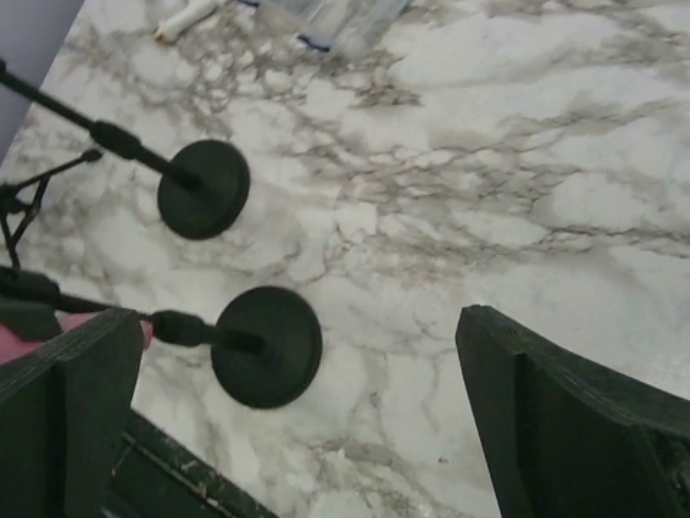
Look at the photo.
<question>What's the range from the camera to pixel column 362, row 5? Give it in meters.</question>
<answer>0.564 m</answer>
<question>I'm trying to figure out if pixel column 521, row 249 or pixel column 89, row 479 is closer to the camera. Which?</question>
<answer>pixel column 89, row 479</answer>
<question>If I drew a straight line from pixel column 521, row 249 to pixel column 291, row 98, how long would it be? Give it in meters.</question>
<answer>0.280 m</answer>
